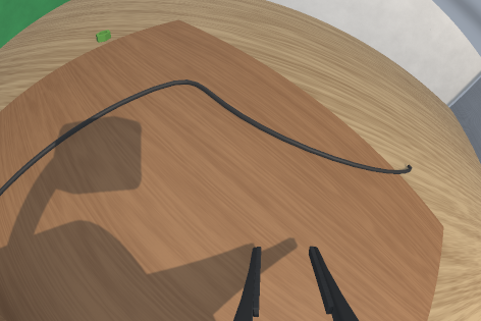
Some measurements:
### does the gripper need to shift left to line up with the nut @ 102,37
yes

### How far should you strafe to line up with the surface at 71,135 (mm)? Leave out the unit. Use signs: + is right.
-135

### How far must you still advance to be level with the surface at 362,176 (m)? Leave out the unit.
0.063

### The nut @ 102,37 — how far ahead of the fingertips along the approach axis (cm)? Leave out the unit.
9.1

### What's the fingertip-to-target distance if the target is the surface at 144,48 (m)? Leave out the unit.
0.217

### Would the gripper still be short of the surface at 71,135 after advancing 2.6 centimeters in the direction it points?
no

